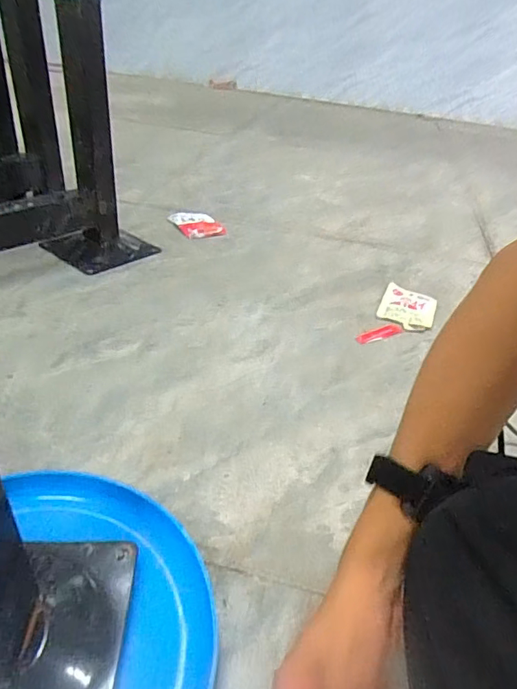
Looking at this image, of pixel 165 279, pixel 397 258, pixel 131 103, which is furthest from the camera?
pixel 131 103

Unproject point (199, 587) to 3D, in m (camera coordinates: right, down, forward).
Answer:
(-0.048, 0.196, 0.397)

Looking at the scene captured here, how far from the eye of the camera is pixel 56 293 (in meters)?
0.778

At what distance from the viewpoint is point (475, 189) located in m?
1.481

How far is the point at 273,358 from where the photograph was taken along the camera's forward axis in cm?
67.7

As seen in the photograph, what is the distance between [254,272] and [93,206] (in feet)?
0.997

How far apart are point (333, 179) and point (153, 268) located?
2.337 ft

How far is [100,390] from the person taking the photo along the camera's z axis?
595 millimetres

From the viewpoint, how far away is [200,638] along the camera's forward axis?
0.365m

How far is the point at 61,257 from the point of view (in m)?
0.864

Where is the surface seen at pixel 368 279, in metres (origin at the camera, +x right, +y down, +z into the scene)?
(0.205, -0.121, 0.910)

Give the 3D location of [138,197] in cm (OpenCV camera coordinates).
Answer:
(-28.2, -34.6, 116.0)

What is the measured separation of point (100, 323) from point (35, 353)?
0.343ft

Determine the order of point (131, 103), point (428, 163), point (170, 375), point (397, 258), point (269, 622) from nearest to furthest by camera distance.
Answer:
point (269, 622), point (170, 375), point (397, 258), point (428, 163), point (131, 103)

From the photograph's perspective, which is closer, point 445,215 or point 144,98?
point 445,215

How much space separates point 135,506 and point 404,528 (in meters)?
0.243

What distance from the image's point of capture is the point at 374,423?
590 mm

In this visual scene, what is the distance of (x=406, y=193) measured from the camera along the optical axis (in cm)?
138.7

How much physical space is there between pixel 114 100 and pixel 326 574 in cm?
222.9

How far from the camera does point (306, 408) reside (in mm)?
599

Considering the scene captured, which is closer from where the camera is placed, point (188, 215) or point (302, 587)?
point (302, 587)

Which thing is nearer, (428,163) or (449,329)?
(449,329)

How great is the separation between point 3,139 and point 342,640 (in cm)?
107.1
